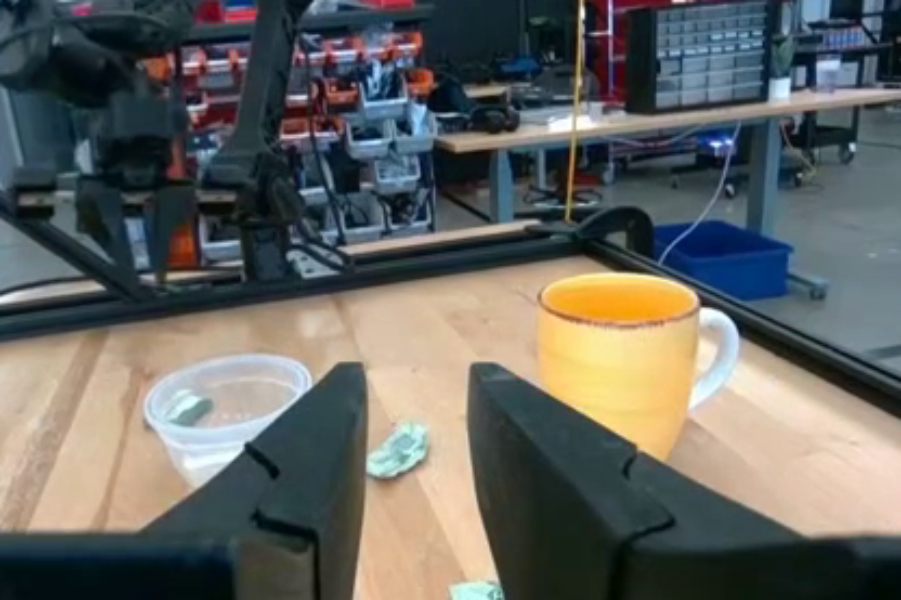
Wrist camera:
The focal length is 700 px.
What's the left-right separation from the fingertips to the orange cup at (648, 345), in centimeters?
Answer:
right by 14.5 centimeters
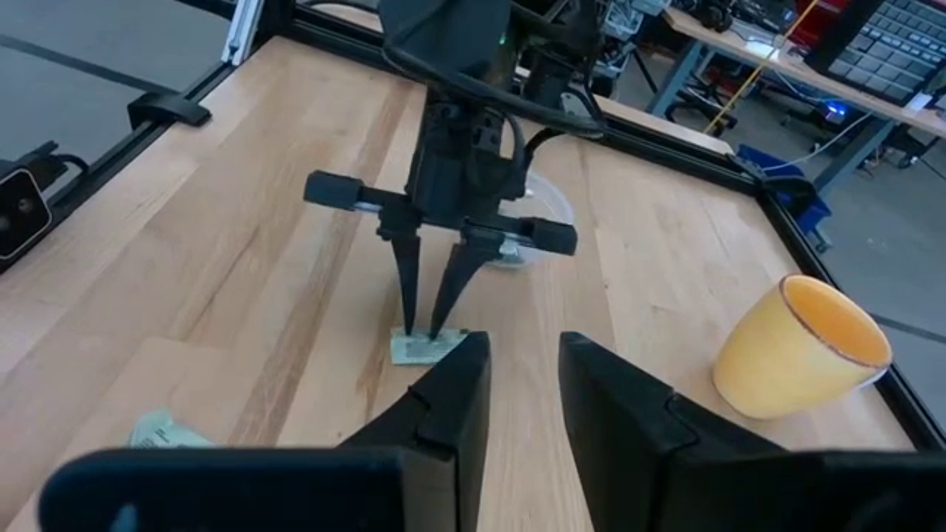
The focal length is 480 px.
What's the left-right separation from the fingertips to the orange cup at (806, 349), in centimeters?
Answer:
right by 21.9 centimeters
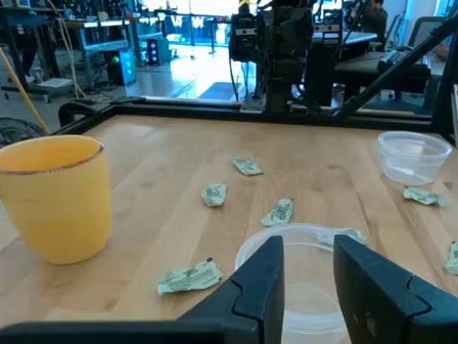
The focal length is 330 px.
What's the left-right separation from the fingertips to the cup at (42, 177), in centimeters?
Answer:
left by 19.1 centimeters
